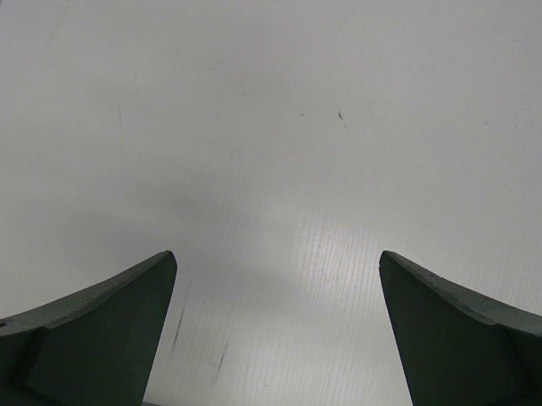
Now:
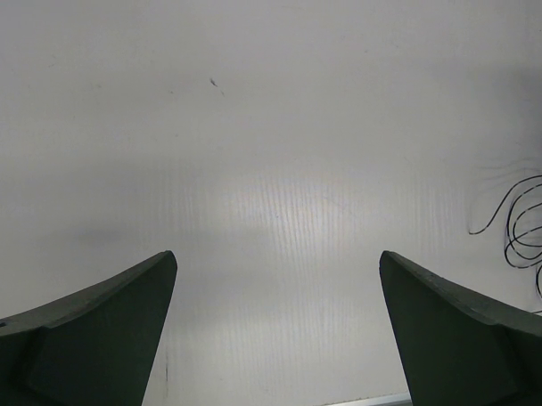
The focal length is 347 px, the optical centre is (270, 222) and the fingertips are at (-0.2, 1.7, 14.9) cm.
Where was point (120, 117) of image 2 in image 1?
[252, 126]
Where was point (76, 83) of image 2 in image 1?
[227, 88]
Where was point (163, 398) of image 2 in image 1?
[211, 384]
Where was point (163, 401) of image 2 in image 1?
[210, 387]
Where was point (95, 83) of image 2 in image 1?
[243, 91]
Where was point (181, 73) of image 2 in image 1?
[315, 100]
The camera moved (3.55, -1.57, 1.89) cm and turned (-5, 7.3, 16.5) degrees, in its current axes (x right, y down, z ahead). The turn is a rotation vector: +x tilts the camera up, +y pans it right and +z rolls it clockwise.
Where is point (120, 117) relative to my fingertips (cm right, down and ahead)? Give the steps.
Same point in image 1: (252, 126)
Lens distortion: small
Without the rotation = (252, 126) rotated by (5, -7.3, -16.5) degrees = (174, 107)
Disparity in x = 174 - 120 = 54 px
Pixels from centre = 174 - 270 = -96 px
Depth = (focal length * move right - pixels from centre * move ahead) / disparity = (347 * 3.55 - (-96) * 1.89) / 54 = (1231.85 - (-181.44)) / 54 = 1413.29 / 54 = 26.2 cm
Right of the camera = (x - centre x) * depth / focal length = (120 - 270) * 26.2 / 347 = -11.3 cm
Down from the camera = (y - centre y) * depth / focal length = (117 - 222) * 26.2 / 347 = -7.9 cm
From the fingertips = (right, down, depth) - fingertips = (-11.3, -7.9, 26.2) - (-0.2, 1.7, 14.9) = (-11.1, -9.6, 11.3) cm
Between the fingers? no
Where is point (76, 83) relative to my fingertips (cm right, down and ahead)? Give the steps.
Same point in image 1: (227, 88)
Lens distortion: small
Without the rotation = (227, 88) rotated by (5, -7.3, -16.5) degrees = (135, 73)
Disparity in x = 135 - 76 = 59 px
Pixels from centre = 135 - 270 = -135 px
Depth = (focal length * move right - pixels from centre * move ahead) / disparity = (347 * 3.55 - (-135) * 1.89) / 59 = (1231.85 - (-255.15)) / 59 = 1487 / 59 = 25.2 cm
Right of the camera = (x - centre x) * depth / focal length = (76 - 270) * 25.2 / 347 = -14.1 cm
Down from the camera = (y - centre y) * depth / focal length = (83 - 222) * 25.2 / 347 = -10.1 cm
From the fingertips = (right, down, depth) - fingertips = (-14.1, -10.1, 25.2) - (-0.2, 1.7, 14.9) = (-13.9, -11.8, 10.3) cm
Between the fingers? no
